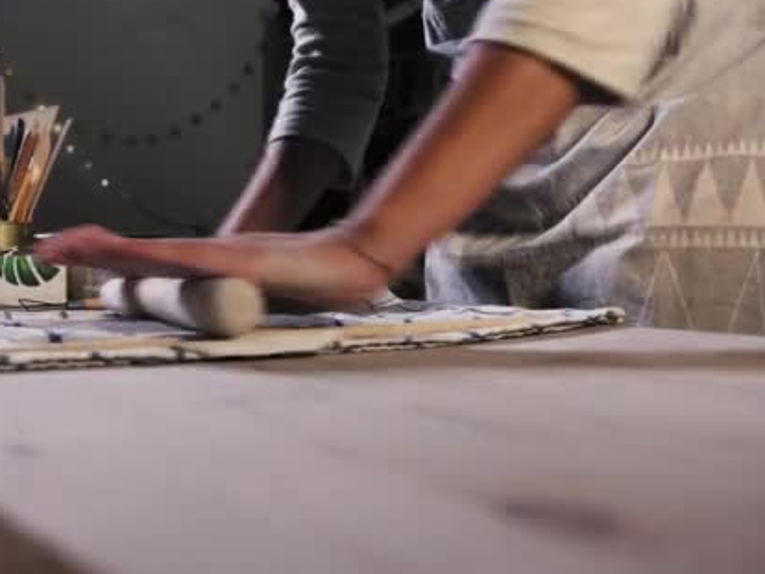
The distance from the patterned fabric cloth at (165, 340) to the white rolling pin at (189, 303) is 3.9 cm.
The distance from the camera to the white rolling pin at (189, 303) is 91.6 cm.
